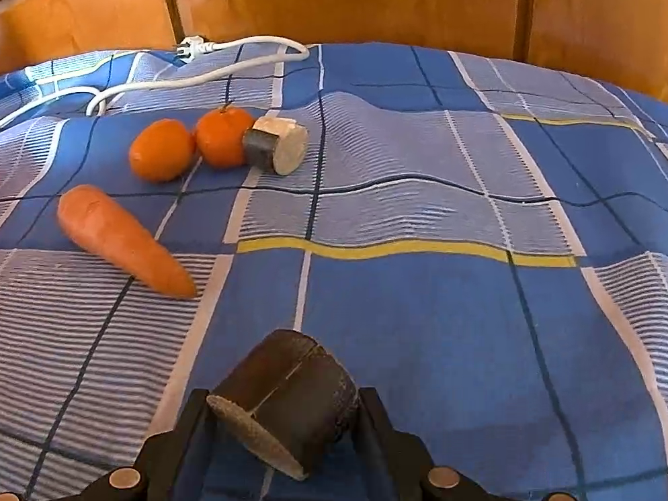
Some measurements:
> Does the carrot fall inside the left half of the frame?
Yes
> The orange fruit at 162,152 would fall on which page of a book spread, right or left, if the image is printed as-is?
Left
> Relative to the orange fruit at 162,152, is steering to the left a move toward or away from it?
Toward
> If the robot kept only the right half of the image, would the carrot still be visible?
No
